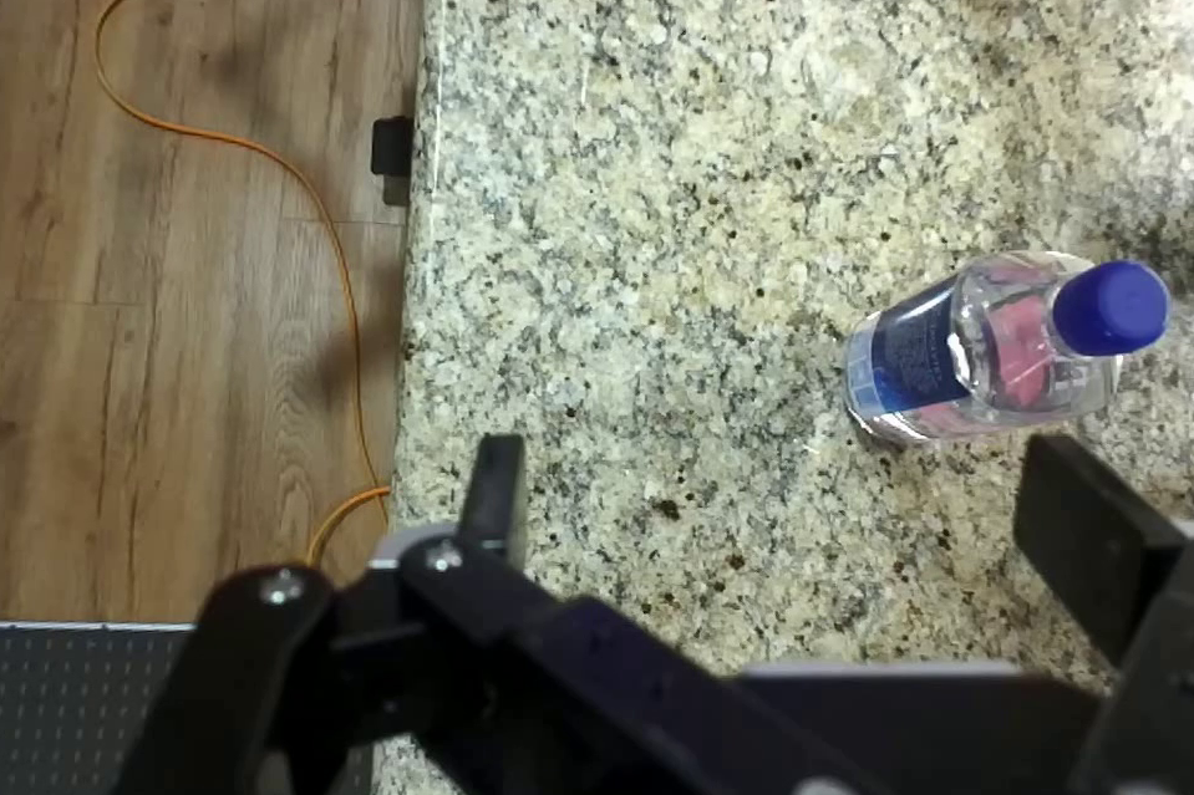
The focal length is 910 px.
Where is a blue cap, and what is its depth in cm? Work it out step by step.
Position in the image: (1108, 310)
Opposite edges: (1110, 261), (1110, 355)
Size in pixels = 355 - 261 = 94 px
Real size ≈ 3.0 cm
Depth = focal length · real size / size in pixels = 910 · 3.0 / 94 = 29.0 cm
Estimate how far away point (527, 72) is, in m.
0.470
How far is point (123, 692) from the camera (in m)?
1.190
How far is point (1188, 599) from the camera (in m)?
0.101
